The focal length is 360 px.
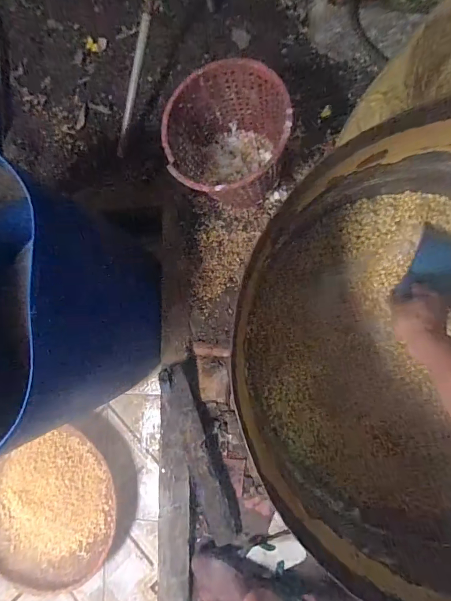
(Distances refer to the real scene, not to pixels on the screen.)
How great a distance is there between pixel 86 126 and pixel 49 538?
135.4cm

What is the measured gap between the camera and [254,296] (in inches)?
26.30

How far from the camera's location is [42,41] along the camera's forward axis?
1166mm

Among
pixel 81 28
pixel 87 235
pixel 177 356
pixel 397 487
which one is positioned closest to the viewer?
pixel 397 487

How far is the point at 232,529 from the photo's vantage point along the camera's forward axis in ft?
3.22

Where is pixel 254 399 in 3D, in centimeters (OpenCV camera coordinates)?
(5.3, 18.1, 66.0)

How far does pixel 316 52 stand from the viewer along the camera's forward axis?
104.1cm

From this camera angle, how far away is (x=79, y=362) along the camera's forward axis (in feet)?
3.07

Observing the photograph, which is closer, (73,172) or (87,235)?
(87,235)

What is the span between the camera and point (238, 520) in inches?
39.17

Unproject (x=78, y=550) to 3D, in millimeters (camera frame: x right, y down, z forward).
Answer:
(-486, 828, 1198)

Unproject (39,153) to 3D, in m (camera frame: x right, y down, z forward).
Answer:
(-0.582, -0.459, 1.132)

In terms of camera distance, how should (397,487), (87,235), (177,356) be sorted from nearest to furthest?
1. (397,487)
2. (87,235)
3. (177,356)

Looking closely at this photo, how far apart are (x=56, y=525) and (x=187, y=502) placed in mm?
520

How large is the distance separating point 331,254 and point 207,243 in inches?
17.79

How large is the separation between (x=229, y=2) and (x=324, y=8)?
26.9 centimetres

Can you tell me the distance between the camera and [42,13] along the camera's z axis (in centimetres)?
115.6

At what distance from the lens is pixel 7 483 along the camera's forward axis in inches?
49.64

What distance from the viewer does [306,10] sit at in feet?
3.45

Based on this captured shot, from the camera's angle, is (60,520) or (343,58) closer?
(343,58)

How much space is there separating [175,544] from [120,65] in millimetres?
1421

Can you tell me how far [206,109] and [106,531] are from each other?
1309 millimetres

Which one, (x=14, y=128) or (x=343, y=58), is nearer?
(x=343, y=58)
